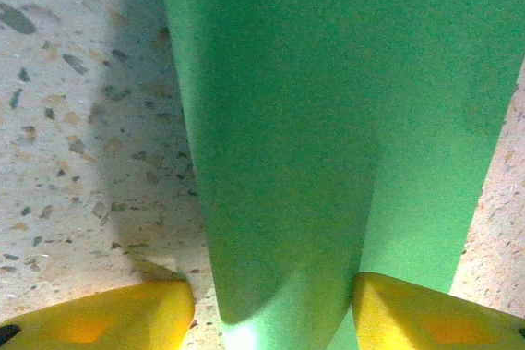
| L/R of the sheet at [333, 76] w.r.t. gripper | right |
| Vertical fingertip aim correction toward the sheet at [333, 76] (wrist cam) | up |
| lens-to-sheet at [333, 76] distance (mm) | 69 |
